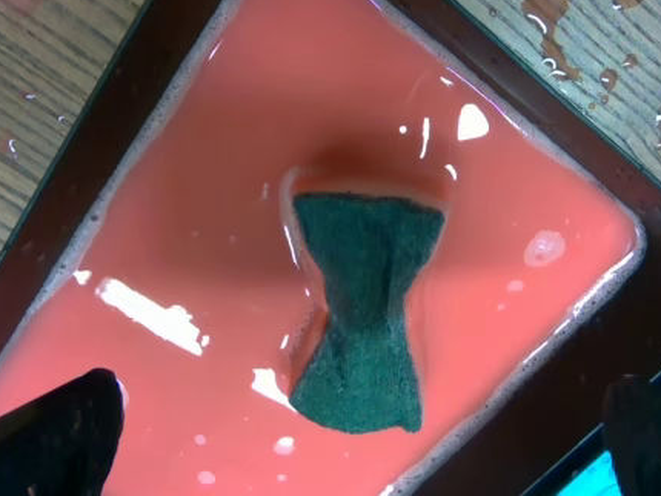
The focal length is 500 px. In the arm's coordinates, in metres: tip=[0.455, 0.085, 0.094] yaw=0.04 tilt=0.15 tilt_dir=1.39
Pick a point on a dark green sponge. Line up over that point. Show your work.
Dark green sponge: at (366, 312)
Where the gripper would land: (355, 261)
Gap right in the picture: about 0.003 m
Gap up in the picture: about -0.018 m
Picture right, in the arm's axes = (cos(yaw), sin(yaw)) = (cos(0.04), sin(0.04)) = (0.999, 0.040)
Picture up, in the arm's axes = (-sin(yaw), cos(yaw)) = (-0.040, 0.999)
Move = gap right * picture right + gap up * picture up = 0.003 * (0.999, 0.040) + (-0.018) * (-0.040, 0.999) = (0.004, -0.018) m
Goal = tip + move = (0.455, 0.085) + (0.004, -0.018) = (0.459, 0.067) m
Length of the move = sqrt(0.004^2 + (-0.018)^2) = 0.018 m
Lined up before the move (within 0.02 m)? 0.018 < 0.02, so yes
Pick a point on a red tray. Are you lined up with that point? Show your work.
Red tray: at (163, 235)
Where the gripper would land: (355, 261)
Gap right in the picture: about -0.070 m
Gap up in the picture: about 0.000 m
Picture right, in the arm's axes = (cos(yaw), sin(yaw)) = (cos(0.04), sin(0.04)) = (0.999, 0.040)
Picture up, in the arm's axes = (-sin(yaw), cos(yaw)) = (-0.040, 0.999)
Move = gap right * picture right + gap up * picture up = -0.070 * (0.999, 0.040) + 0.000 * (-0.040, 0.999) = (-0.070, -0.003) m
Goal = tip + move = (0.455, 0.085) + (-0.070, -0.003) = (0.385, 0.082) m
Length of the move = sqrt((-0.070)^2 + (-0.003)^2) = 0.070 m
Lined up (within 0.02 m)? 0.070 >= 0.02, so no
